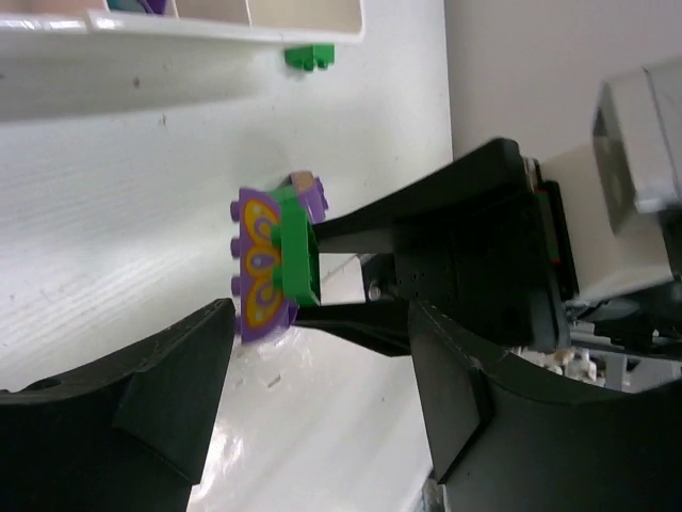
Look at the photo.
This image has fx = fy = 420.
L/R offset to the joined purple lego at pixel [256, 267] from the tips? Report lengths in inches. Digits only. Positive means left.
+1.1
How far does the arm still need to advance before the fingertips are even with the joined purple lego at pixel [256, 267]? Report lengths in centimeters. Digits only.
1.7
